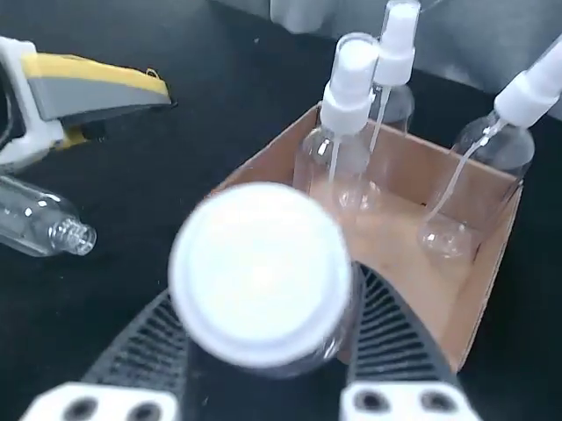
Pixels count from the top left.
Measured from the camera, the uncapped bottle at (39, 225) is 0.238 m away.
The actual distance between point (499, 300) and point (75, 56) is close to 0.441 m.
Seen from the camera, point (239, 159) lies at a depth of 0.323 m.
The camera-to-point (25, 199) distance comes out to 0.242 m.
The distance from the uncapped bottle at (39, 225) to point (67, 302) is 0.048 m.
